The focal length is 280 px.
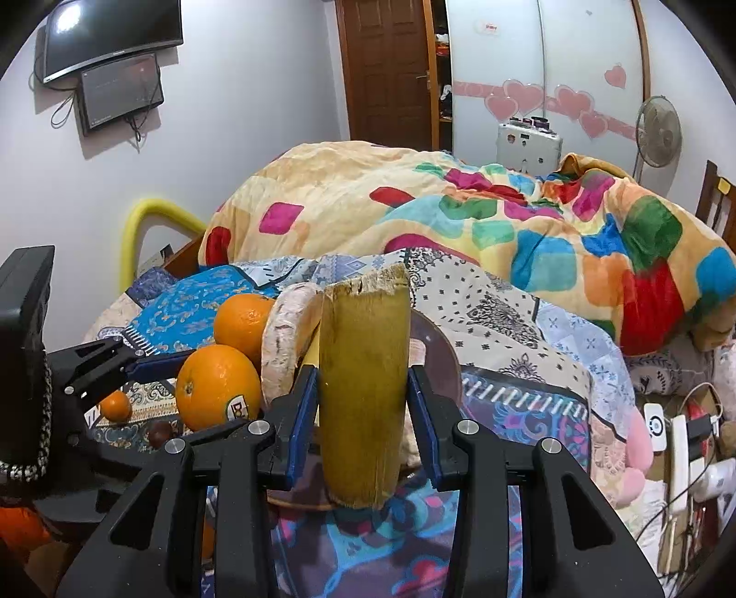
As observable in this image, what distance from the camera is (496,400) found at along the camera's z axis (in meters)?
0.182

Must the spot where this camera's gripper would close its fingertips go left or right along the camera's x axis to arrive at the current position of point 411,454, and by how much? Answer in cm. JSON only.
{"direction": "right", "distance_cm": 2.6}

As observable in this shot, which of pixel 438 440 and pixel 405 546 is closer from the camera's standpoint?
pixel 438 440

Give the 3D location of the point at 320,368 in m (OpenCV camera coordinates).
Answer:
(-0.015, 0.025, 0.109)

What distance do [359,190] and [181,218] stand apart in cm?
103.8

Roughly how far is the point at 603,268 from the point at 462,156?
1.613 m

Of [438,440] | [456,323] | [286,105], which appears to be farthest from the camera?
[286,105]

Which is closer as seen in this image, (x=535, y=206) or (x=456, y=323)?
(x=456, y=323)

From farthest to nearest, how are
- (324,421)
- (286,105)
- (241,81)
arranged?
1. (286,105)
2. (241,81)
3. (324,421)

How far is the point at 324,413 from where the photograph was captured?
0.109m

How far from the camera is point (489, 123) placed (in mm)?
1397

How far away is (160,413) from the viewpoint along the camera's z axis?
193 mm

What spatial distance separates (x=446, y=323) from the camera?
30.4cm

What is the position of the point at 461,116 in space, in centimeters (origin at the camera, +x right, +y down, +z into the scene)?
(65.4, -121.8, 145.4)

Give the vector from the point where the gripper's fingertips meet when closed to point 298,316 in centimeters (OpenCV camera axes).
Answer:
(-3.7, -3.0, 3.6)

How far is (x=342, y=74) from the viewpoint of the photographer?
195.6 cm

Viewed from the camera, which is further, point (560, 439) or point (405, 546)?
point (560, 439)

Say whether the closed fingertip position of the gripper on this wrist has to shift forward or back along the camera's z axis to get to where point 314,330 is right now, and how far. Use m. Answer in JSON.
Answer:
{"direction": "forward", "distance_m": 0.055}

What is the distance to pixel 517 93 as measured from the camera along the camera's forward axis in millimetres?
1180

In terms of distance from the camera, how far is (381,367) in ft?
0.330

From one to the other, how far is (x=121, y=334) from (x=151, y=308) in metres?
0.059

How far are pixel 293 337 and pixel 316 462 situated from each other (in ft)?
0.258

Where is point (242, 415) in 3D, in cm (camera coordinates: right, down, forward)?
(-6.6, 6.1, 14.2)

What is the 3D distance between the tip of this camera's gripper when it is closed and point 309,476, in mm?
74

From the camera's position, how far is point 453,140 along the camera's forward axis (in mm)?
1587

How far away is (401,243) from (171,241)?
1.246 metres

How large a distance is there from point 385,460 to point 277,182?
66.8 cm
